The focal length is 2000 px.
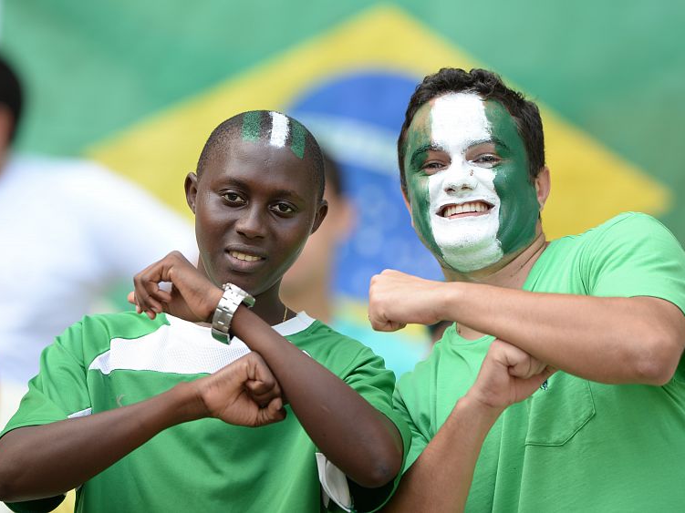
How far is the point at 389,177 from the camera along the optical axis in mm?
8773

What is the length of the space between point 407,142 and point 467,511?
3.79 feet

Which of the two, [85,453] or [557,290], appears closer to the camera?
[85,453]

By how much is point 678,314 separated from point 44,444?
1.35 m

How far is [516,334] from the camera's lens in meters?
4.24

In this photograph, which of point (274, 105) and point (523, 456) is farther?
point (274, 105)

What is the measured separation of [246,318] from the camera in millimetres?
4340

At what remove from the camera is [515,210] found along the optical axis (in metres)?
5.16

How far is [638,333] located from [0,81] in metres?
5.67

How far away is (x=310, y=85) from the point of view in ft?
29.6

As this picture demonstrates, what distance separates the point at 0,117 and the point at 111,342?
4.61 metres

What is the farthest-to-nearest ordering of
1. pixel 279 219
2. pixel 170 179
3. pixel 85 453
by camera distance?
1. pixel 170 179
2. pixel 279 219
3. pixel 85 453

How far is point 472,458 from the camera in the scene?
4.44 m

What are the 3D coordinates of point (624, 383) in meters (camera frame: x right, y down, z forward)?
(0.59, 0.26, 4.17)

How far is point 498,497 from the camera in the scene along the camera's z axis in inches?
186

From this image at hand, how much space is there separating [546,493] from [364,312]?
411 cm

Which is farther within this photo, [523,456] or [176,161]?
[176,161]

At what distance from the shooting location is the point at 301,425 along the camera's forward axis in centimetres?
425

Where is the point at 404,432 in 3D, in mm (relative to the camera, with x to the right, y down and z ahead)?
(137, 389, 4414)

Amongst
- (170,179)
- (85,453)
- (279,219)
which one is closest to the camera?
(85,453)

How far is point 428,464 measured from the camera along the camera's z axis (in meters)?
4.50

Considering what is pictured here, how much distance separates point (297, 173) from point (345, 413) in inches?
37.7

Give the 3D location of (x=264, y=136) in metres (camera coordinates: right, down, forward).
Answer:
(-0.19, -0.30, 4.94)
